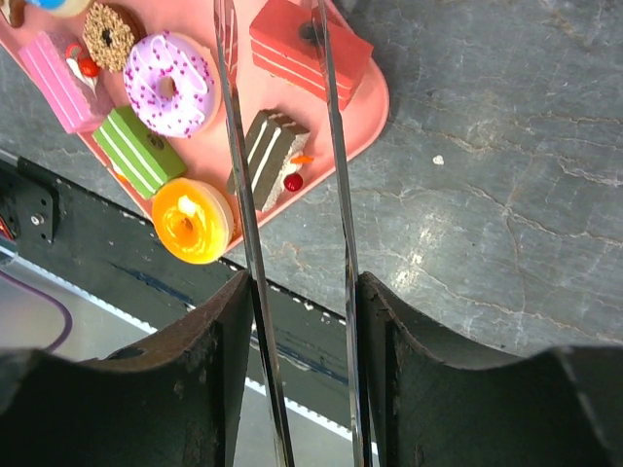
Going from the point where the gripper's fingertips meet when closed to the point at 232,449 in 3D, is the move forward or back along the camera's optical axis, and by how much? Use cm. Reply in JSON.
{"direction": "back", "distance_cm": 4.6}

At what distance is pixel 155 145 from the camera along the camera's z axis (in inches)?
11.46

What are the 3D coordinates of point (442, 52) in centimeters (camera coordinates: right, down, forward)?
(8.0, -11.1, 22.9)

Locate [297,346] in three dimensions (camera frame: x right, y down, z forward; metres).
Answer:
(-0.012, 0.103, 0.352)

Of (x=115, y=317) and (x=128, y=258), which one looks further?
(x=115, y=317)

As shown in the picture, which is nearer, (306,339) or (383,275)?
(383,275)

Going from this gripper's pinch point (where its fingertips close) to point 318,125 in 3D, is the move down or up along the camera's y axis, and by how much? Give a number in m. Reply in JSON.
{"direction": "up", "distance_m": 0.094}

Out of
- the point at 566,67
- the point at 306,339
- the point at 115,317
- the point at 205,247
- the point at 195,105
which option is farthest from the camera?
the point at 115,317

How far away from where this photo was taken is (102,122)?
0.988 ft

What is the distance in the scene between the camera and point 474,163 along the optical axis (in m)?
0.248

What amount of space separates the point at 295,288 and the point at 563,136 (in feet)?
0.722

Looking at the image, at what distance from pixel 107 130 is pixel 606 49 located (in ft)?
1.067

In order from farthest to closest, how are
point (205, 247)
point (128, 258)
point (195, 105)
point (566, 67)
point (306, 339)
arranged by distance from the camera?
point (128, 258), point (306, 339), point (205, 247), point (195, 105), point (566, 67)

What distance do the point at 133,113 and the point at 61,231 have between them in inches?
6.87

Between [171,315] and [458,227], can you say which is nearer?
[458,227]

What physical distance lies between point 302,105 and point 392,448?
0.740ft

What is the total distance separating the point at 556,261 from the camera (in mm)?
256

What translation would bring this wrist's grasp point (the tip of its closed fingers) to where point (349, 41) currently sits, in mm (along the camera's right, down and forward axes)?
(26, -131, 73)

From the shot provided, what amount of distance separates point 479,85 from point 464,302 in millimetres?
154

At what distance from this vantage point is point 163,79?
265 millimetres

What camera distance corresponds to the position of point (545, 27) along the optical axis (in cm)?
21.0

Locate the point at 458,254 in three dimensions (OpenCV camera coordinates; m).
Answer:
(0.108, 0.014, 0.275)

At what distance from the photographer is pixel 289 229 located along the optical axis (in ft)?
1.008

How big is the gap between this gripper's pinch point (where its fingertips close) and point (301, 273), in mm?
172

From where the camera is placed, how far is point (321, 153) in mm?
272

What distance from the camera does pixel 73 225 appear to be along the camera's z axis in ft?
1.231

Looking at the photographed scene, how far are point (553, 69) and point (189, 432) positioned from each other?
0.835 feet
